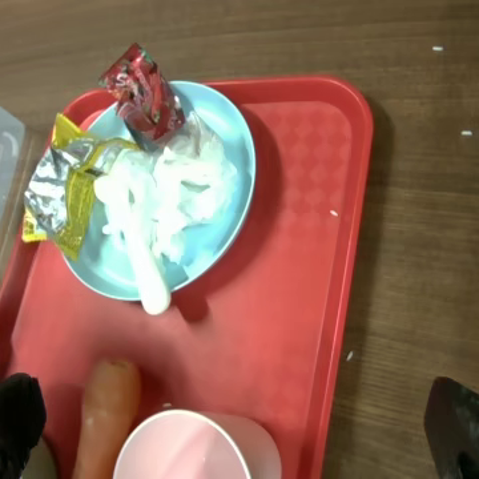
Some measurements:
The gap from the gripper tips to the red tray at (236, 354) is around 207 mm.
Horizontally, the glossy round plate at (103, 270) is offset from the gripper to the left.
Measured along the approach axis, the fingertips are short of the glossy round plate by 240 mm.
